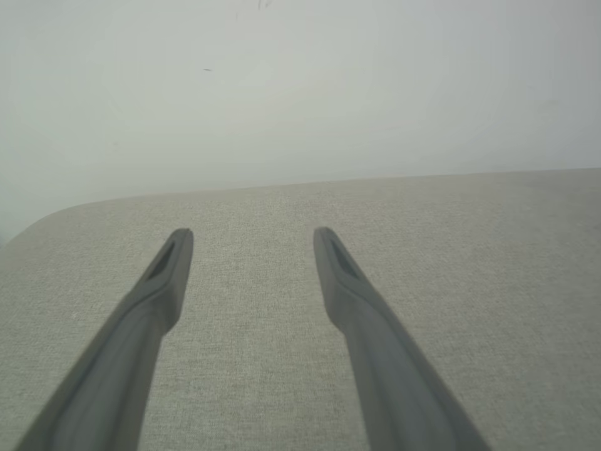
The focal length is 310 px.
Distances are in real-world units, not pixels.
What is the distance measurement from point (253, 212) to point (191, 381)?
8.87 inches

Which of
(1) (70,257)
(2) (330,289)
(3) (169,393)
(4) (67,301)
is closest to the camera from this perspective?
(2) (330,289)

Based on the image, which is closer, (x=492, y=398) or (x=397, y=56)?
(x=492, y=398)

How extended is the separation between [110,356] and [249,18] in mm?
576

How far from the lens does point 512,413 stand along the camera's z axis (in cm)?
19.4

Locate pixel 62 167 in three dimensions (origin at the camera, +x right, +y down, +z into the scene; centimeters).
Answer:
(-51.4, -12.5, 59.3)

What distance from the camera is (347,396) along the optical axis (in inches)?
7.90

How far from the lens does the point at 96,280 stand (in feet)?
0.94

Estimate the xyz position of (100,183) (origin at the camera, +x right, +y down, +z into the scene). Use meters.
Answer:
(-0.440, -0.093, 0.620)

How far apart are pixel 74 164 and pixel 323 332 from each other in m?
0.65

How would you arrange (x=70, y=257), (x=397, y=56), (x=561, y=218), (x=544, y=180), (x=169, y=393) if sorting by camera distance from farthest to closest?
(x=397, y=56) > (x=544, y=180) > (x=561, y=218) > (x=70, y=257) > (x=169, y=393)

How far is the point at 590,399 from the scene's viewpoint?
200mm

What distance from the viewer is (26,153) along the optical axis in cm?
57.0

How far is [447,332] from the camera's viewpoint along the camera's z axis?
9.34 inches

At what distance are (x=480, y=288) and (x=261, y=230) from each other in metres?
0.22

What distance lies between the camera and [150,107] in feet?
1.80

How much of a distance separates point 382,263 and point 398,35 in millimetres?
440

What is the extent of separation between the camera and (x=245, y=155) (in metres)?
0.61

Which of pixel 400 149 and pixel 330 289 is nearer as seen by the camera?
pixel 330 289

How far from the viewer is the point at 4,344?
8.79 inches

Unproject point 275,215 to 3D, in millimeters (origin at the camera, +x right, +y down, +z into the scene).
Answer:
(-31, -13, 382)

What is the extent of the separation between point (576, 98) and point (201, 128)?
0.73 metres

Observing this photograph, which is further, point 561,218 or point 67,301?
point 561,218
